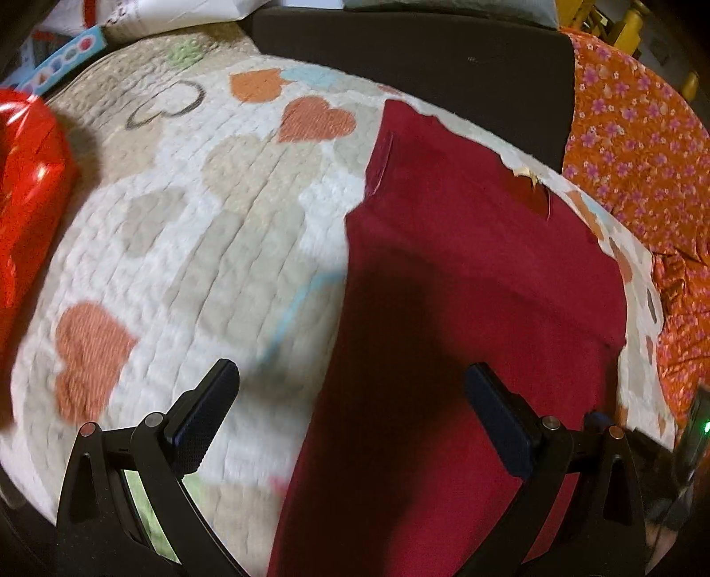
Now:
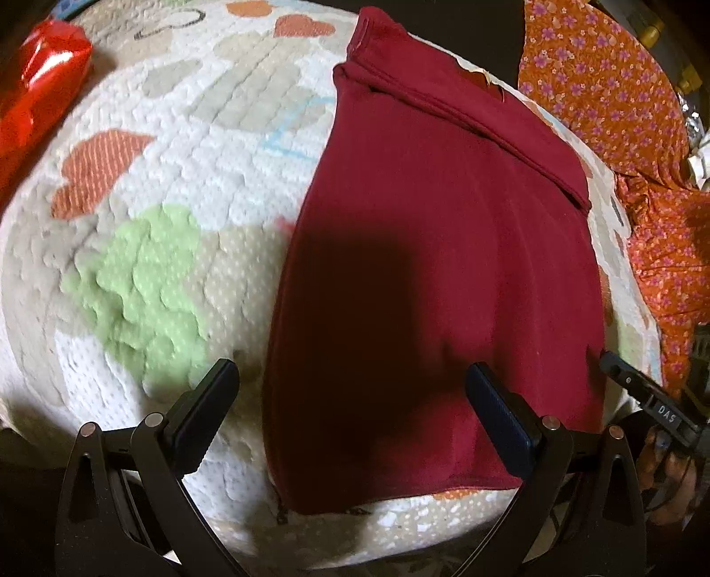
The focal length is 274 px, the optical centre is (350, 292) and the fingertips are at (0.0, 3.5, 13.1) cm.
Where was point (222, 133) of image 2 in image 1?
[209, 342]
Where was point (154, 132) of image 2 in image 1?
[136, 329]
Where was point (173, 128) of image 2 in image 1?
[156, 326]
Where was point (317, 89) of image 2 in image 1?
[323, 254]
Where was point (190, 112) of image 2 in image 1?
[171, 299]
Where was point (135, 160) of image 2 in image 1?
[123, 366]
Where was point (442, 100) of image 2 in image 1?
[478, 264]
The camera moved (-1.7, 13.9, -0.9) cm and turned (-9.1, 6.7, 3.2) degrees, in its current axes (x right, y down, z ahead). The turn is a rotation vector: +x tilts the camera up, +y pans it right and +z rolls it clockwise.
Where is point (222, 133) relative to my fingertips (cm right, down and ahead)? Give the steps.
Match in image 1: (209, 342)
Lens distortion: too large to triangulate
Estimated depth ≈ 16.9 cm
Right of the camera ≈ -9.9 cm
Down from the camera ≈ -12.3 cm
From the fingertips = (right, down, depth) - fingertips = (-9.9, -12.3, 16.9) - (0.0, 3.5, 13.1) = (-9.9, -15.8, 3.8) cm
Is that point where the fingertips would close? no
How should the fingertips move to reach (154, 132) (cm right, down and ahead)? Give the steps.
Match in image 1: (136, 329)
Lens distortion: too large to triangulate
Estimated depth ≈ 14.9 cm
Right of the camera ≈ -15.8 cm
Down from the camera ≈ -12.8 cm
From the fingertips = (right, down, depth) - fingertips = (-15.8, -12.8, 14.9) - (0.0, 3.5, 13.1) = (-15.8, -16.3, 1.8) cm
Is that point where the fingertips would close? no
